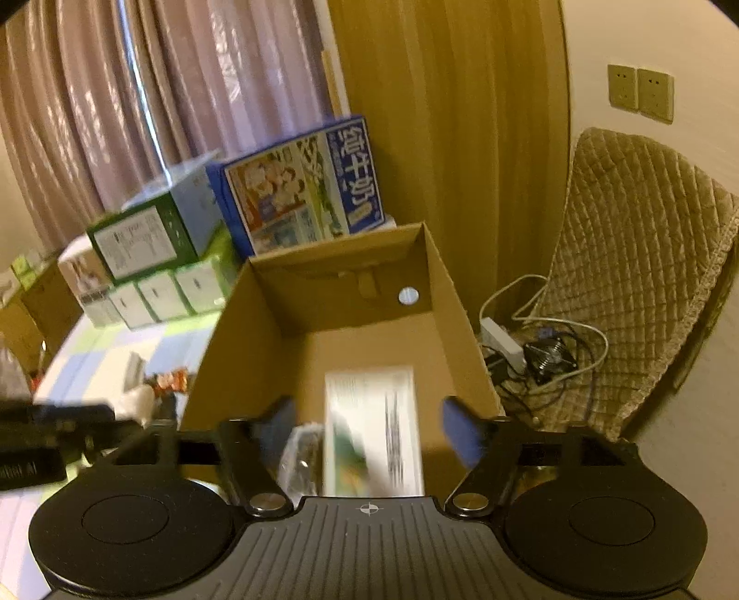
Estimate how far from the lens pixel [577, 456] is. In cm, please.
6.7cm

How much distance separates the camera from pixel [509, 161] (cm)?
67.6cm

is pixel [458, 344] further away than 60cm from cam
No

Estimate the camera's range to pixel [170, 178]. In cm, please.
49.3cm

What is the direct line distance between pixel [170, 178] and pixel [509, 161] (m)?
0.694m

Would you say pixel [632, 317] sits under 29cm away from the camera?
No

